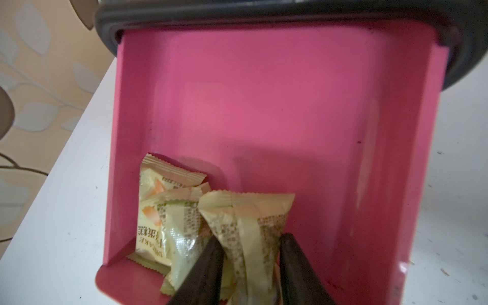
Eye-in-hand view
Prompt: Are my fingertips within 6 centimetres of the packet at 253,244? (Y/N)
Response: Y.

